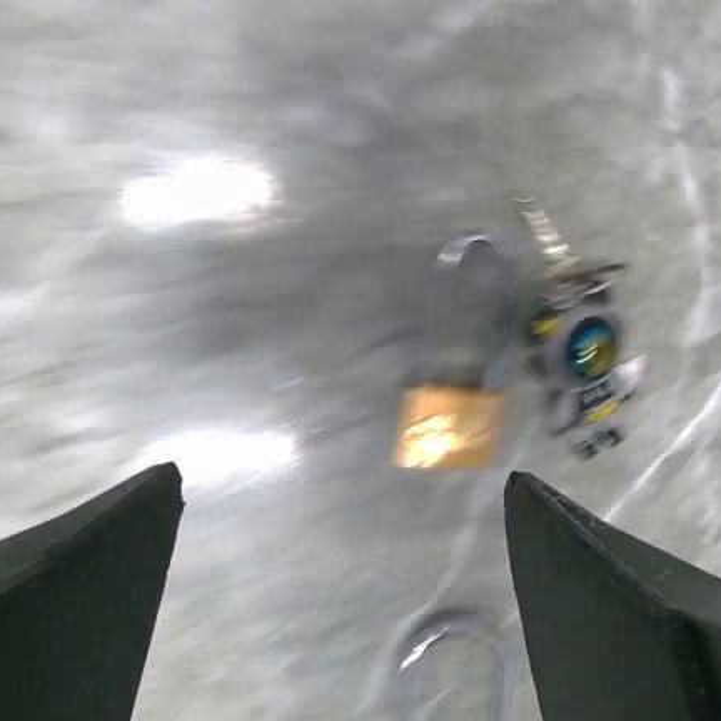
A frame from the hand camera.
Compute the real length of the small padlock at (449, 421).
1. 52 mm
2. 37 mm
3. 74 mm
3
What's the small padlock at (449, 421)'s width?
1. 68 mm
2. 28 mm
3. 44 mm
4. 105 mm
2
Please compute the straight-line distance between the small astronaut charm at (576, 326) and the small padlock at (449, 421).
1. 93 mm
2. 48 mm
2
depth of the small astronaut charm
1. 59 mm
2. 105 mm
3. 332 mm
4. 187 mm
4
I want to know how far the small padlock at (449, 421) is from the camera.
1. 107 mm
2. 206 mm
2
